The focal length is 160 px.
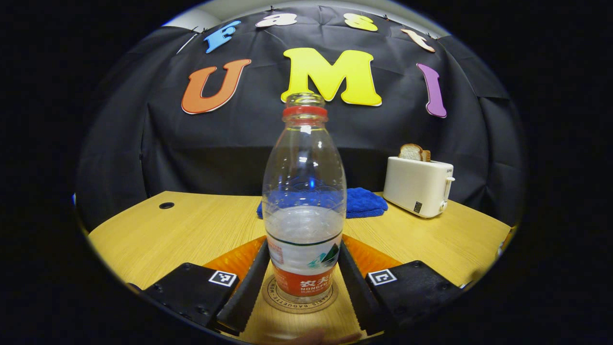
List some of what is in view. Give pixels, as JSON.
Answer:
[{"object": "water bottle", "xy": [304, 210]}, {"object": "wooden table", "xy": [156, 239]}, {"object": "round coaster", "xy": [300, 308]}]

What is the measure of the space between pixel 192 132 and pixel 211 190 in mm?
240

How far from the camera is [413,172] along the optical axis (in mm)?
320

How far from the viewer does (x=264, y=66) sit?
398 millimetres

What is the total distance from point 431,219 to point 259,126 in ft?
1.818

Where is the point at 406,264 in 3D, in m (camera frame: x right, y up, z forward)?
(0.068, -0.070, 0.067)

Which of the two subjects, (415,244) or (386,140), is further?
(386,140)

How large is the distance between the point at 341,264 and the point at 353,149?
386mm

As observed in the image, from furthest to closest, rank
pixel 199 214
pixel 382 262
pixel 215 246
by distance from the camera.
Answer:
pixel 199 214
pixel 215 246
pixel 382 262

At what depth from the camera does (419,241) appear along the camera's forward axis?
0.651ft

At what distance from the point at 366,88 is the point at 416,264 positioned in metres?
0.530

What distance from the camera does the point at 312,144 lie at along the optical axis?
0.095m

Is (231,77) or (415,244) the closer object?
(415,244)

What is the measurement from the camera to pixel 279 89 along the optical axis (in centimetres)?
40.9

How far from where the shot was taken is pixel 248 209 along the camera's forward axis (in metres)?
0.354

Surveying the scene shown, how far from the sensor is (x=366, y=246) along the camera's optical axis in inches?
4.38

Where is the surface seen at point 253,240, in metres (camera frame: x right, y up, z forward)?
(-0.051, -0.075, 0.128)

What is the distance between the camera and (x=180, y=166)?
416 mm
